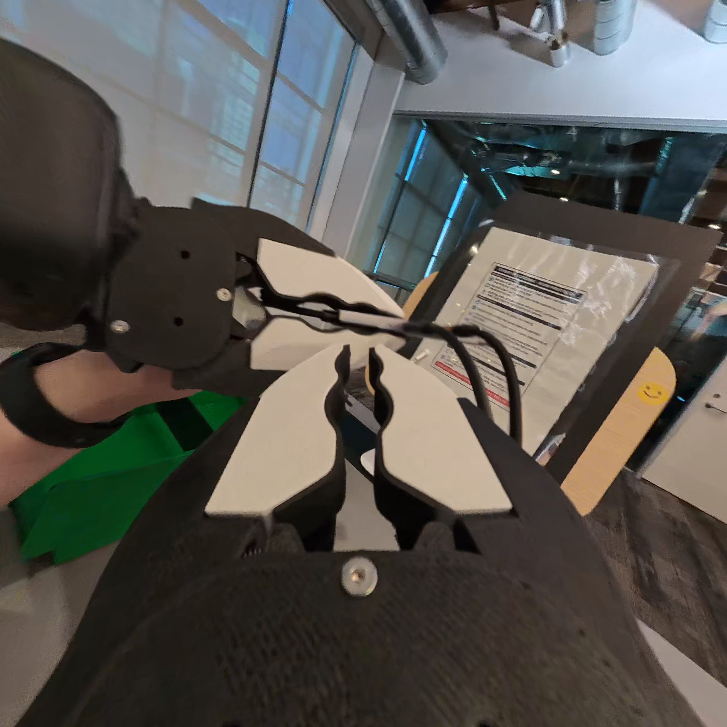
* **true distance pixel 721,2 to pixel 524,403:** 2.78 meters.
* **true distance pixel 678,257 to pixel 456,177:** 5.53 meters.
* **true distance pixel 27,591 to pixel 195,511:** 0.32 meters.
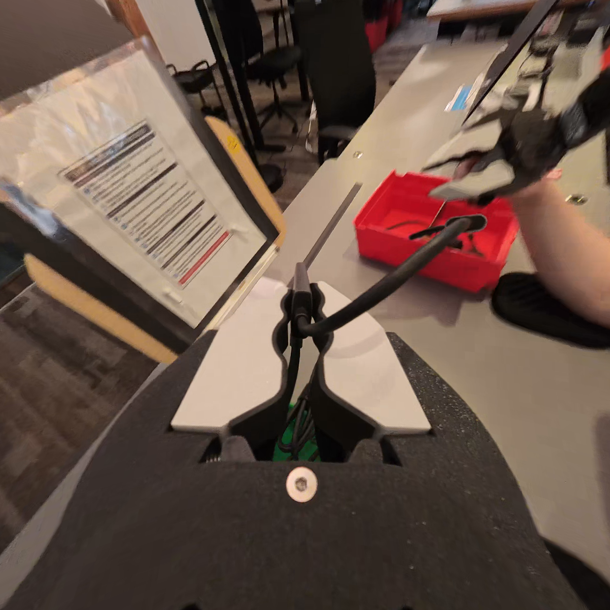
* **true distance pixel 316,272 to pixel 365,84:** 1.37 meters.
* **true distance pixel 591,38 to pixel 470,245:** 1.45 meters.
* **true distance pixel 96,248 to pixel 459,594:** 0.39 meters.
